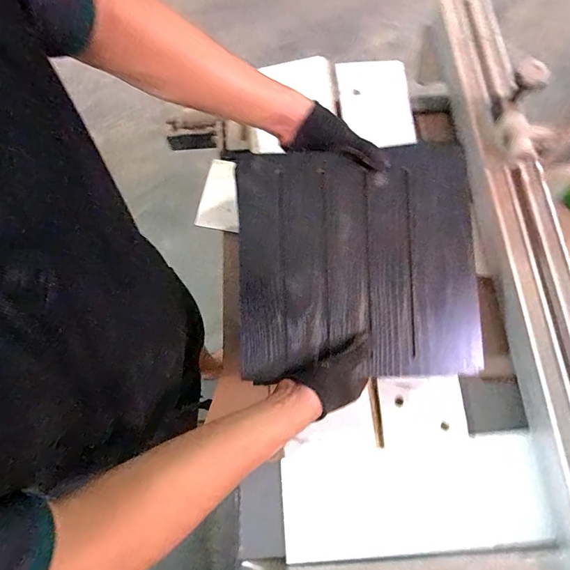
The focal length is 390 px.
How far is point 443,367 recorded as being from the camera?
53.4cm

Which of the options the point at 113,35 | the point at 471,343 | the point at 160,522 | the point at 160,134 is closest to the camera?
the point at 160,522

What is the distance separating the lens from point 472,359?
530 mm

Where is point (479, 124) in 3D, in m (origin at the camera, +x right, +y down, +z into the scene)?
(0.337, -0.279, 0.681)

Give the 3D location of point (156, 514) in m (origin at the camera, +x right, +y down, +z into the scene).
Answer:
(-0.113, 0.202, 0.345)

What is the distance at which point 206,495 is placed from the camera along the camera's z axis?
374 millimetres

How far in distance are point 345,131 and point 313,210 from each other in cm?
11.5

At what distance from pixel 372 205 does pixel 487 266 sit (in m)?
0.282

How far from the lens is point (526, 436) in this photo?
0.590 metres

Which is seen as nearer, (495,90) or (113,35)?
(113,35)

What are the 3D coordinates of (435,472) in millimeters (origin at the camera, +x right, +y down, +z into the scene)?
(224, 280, 586)

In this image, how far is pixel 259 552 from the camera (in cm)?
56.9

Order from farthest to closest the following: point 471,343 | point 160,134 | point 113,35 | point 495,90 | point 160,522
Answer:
1. point 160,134
2. point 495,90
3. point 471,343
4. point 113,35
5. point 160,522

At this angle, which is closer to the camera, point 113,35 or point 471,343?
point 113,35

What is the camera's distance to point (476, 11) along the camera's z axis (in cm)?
73.9

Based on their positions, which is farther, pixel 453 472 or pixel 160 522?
pixel 453 472

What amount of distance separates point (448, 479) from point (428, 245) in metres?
0.350

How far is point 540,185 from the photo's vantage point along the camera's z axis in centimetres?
62.3

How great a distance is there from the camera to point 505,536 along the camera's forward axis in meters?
0.558

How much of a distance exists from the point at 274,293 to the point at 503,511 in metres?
0.460

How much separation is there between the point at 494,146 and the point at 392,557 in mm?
657

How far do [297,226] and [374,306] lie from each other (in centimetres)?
15.4

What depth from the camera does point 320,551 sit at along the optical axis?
56.6 cm
